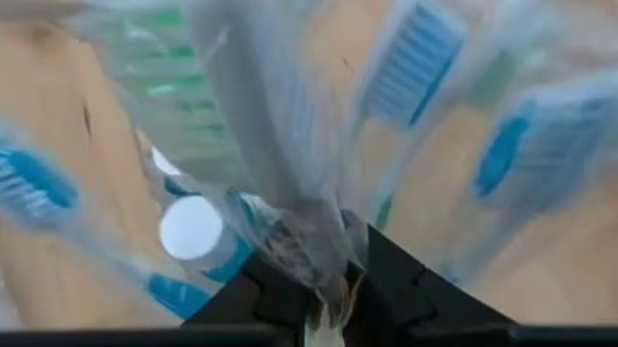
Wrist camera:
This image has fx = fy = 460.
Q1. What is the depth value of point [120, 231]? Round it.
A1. 25 centimeters

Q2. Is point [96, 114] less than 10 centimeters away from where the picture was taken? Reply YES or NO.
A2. NO

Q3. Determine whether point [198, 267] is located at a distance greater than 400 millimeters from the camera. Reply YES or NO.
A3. NO

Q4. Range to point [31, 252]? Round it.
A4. 26 centimeters

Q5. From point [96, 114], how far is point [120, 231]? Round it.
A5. 8 centimeters

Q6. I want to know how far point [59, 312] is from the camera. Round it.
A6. 24 centimeters

